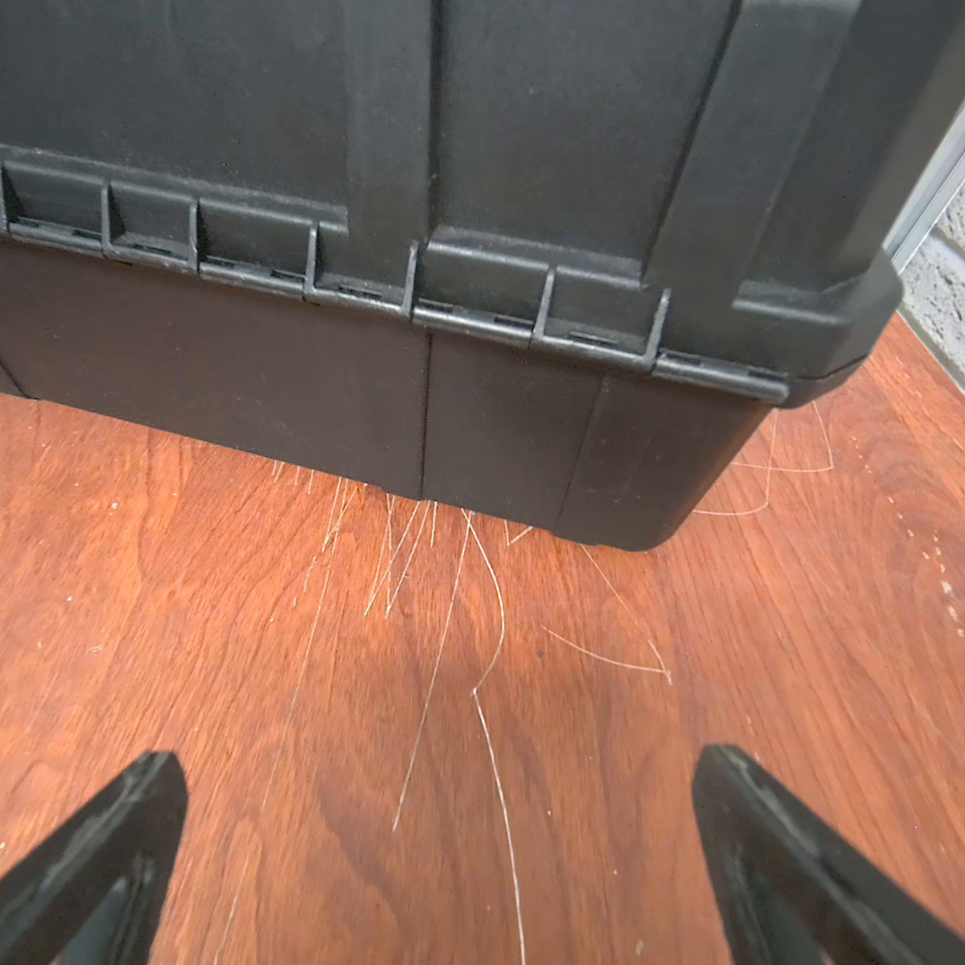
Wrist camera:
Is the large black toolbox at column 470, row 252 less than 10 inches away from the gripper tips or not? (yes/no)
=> Yes.
